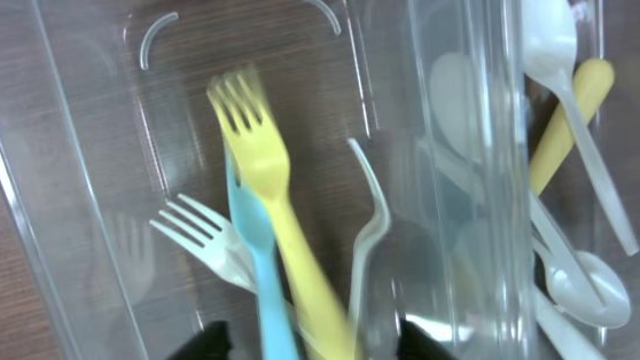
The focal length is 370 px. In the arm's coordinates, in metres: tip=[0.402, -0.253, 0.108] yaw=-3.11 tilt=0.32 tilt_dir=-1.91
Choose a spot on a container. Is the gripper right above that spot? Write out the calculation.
Container: pixel (100, 127)
Where the gripper would land: (292, 246)
Gap right in the image ≈ -0.094 m
Gap up in the image ≈ 0.058 m
Image right, in the arm's axes = (cos(yaw), sin(yaw)) = (cos(-3.11), sin(-3.11)) = (-1.000, -0.032)
Image up, in the arm's axes = (-sin(yaw), cos(yaw)) = (0.032, -1.000)
Move = gap right × image right + gap up × image up = -0.094 × (-1.000, -0.032) + 0.058 × (0.032, -1.000) = (0.096, -0.055) m
Goal = tip + move = (0.402, -0.253) + (0.096, -0.055) = (0.498, -0.308) m
Length of the move = √(0.096² + (-0.055)²) = 0.111 m
Lined up (within 0.02 m)? 0.111 ≥ 0.02, so no
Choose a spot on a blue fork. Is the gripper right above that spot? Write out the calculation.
Blue fork: pixel (275, 321)
Where the gripper would land: (292, 246)
Gap right in the image ≈ -0.009 m
Gap up in the image ≈ -0.042 m
Image right, in the arm's axes = (cos(yaw), sin(yaw)) = (cos(-3.11), sin(-3.11)) = (-1.000, -0.032)
Image up, in the arm's axes = (-sin(yaw), cos(yaw)) = (0.032, -1.000)
Move = gap right × image right + gap up × image up = -0.009 × (-1.000, -0.032) + (-0.042) × (0.032, -1.000) = (0.008, 0.042) m
Goal = tip + move = (0.402, -0.253) + (0.008, 0.042) = (0.410, -0.211) m
Length of the move = √(0.008² + 0.042²) = 0.043 m
Lined up (within 0.02 m)? 0.043 ≥ 0.02, so no
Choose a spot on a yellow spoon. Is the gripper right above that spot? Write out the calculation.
Yellow spoon: pixel (594, 73)
Where the gripper would land: (292, 246)
Gap right in the image ≈ 0.159 m
Gap up in the image ≈ 0.089 m
Image right, in the arm's axes = (cos(yaw), sin(yaw)) = (cos(-3.11), sin(-3.11)) = (-1.000, -0.032)
Image up, in the arm's axes = (-sin(yaw), cos(yaw)) = (0.032, -1.000)
Move = gap right × image right + gap up × image up = 0.159 × (-1.000, -0.032) + 0.089 × (0.032, -1.000) = (-0.156, -0.094) m
Goal = tip + move = (0.402, -0.253) + (-0.156, -0.094) = (0.246, -0.347) m
Length of the move = √((-0.156)² + (-0.094)²) = 0.182 m
Lined up (within 0.02 m)? 0.182 ≥ 0.02, so no
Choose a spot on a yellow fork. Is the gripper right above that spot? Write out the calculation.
Yellow fork: pixel (250, 132)
Where the gripper would land: (292, 246)
Gap right in the image ≈ -0.020 m
Gap up in the image ≈ 0.056 m
Image right, in the arm's axes = (cos(yaw), sin(yaw)) = (cos(-3.11), sin(-3.11)) = (-1.000, -0.032)
Image up, in the arm's axes = (-sin(yaw), cos(yaw)) = (0.032, -1.000)
Move = gap right × image right + gap up × image up = -0.020 × (-1.000, -0.032) + 0.056 × (0.032, -1.000) = (0.022, -0.055) m
Goal = tip + move = (0.402, -0.253) + (0.022, -0.055) = (0.424, -0.308) m
Length of the move = √(0.022² + (-0.055)²) = 0.059 m
Lined up (within 0.02 m)? 0.059 ≥ 0.02, so no
